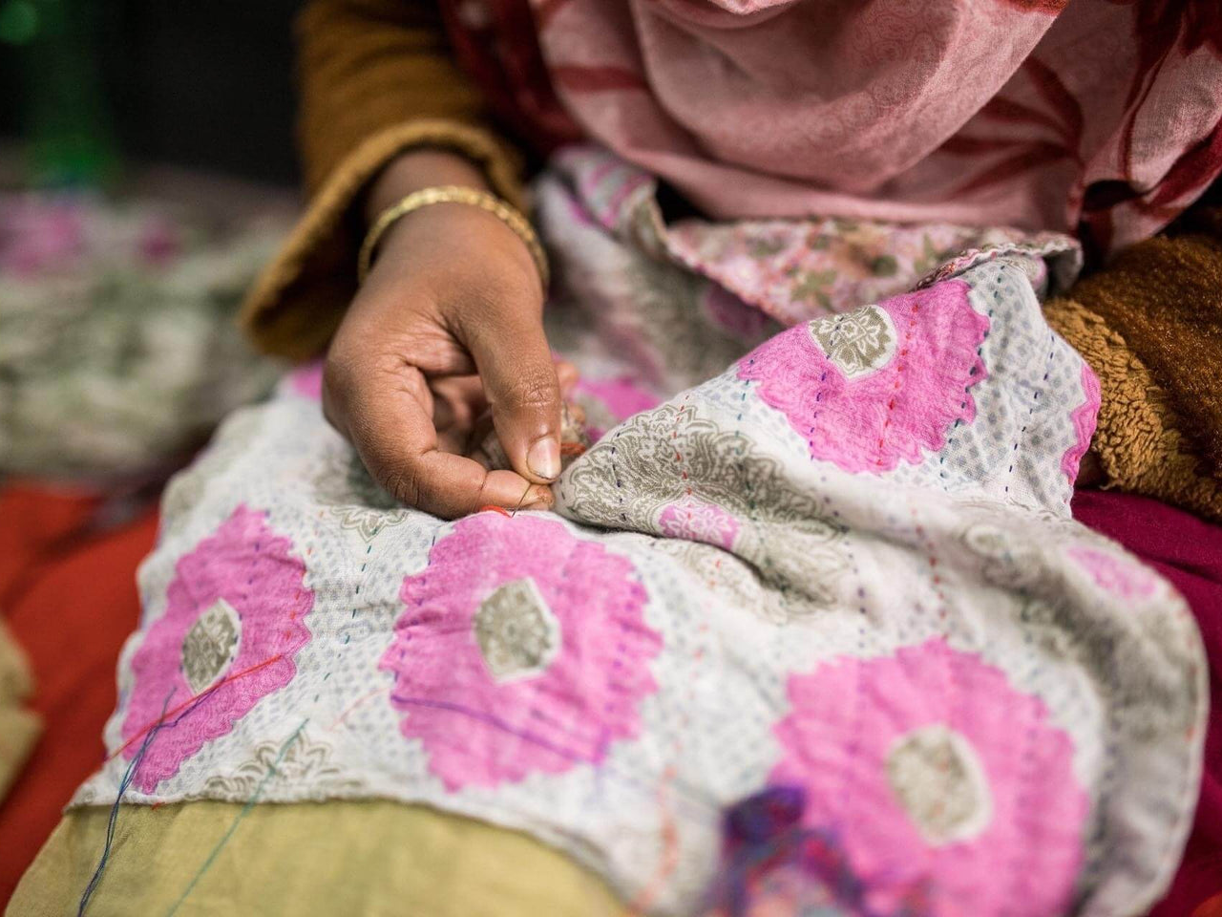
Query: What's the span of the gold bangle along its longest direction? Use centimeters. Reply in plain English.
Result: That's around 6.0 centimetres.
Query: At what distance from the camera does the gold bangle appear? Use centimeters. Reply in plain English.
Result: 46.4 centimetres.
